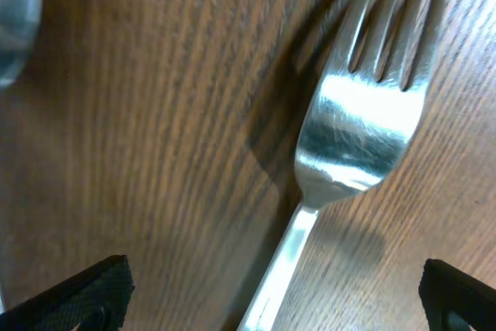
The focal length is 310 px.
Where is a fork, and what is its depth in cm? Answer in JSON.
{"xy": [363, 118], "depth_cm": 7.4}
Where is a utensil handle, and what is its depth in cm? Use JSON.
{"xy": [262, 310], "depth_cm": 11.8}
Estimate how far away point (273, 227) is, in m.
0.105
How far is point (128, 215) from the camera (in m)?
0.103
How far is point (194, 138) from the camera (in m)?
0.091
